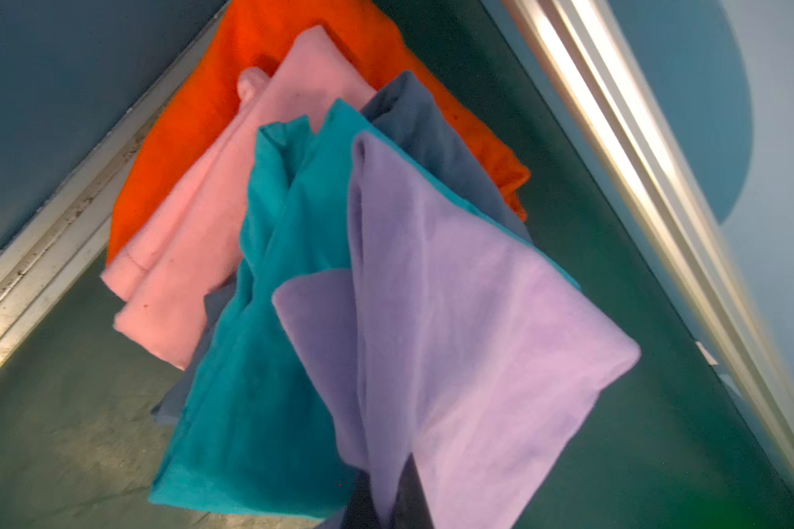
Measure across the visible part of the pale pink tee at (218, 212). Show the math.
Actual size ≈ 18.9 cm
Endpoints: (131, 338), (334, 45)
Size in the image = √((334 − 131)² + (338 − 45)²) = 356 px
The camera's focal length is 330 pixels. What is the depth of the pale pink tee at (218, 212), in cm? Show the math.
Distance from the camera = focal length × actual size ÷ size in the image = 330 × 18.9 ÷ 356 = 17.5 cm
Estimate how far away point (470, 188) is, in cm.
18.3
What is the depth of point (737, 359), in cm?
32.5
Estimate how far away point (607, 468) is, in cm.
39.5
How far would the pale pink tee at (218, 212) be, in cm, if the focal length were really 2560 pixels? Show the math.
Distance from the camera = focal length × actual size ÷ size in the image = 2560 × 18.9 ÷ 356 = 135.9 cm
